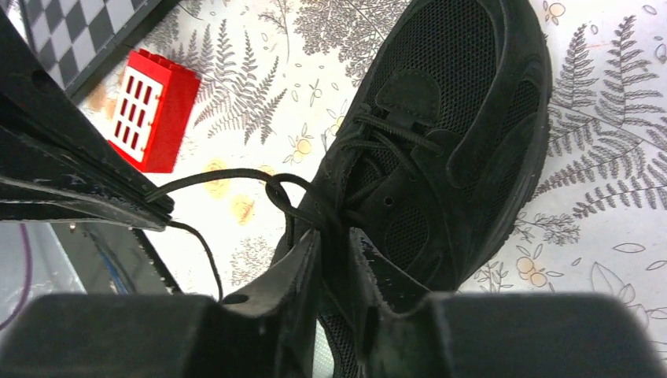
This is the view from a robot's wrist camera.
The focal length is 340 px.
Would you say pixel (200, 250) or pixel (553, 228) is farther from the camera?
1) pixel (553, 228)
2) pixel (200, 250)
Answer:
2
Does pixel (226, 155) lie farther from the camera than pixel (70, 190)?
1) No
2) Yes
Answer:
2
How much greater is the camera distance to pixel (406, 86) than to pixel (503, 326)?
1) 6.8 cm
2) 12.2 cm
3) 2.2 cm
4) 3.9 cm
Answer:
2
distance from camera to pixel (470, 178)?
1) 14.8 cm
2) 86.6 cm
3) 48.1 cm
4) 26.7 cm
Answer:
1
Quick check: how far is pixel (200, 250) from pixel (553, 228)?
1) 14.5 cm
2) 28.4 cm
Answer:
2
